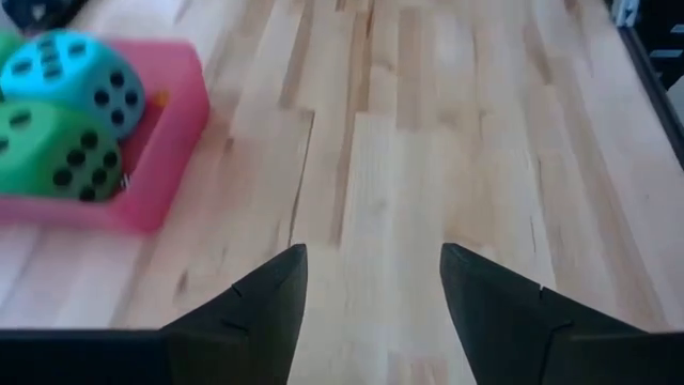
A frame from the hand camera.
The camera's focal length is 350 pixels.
the pink tray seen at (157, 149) left-right offset from the gripper axis (cm; use signs: + is right) = -16.7
depth of the pink tray (cm) = 28.7
the teal die seen at (65, 70) alignment move from the gripper's centerline (cm; use signs: + is right and up) = [-25.4, +5.7]
left/right shift for the green die seen at (60, 155) (cm; count right as positive) = -23.4
